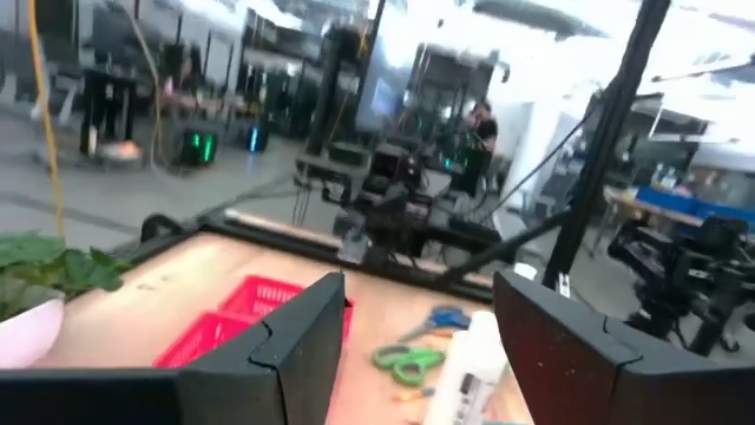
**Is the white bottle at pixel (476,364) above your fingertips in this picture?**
No.

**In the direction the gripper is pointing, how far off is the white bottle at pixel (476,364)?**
That'd be 16.3 centimeters.

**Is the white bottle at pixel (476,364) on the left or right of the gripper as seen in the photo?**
right

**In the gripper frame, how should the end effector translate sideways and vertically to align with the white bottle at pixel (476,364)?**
It's 7.0 centimeters right and 17.1 centimeters down.

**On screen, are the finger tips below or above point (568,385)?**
The finger tips appear above point (568,385) in the picture.

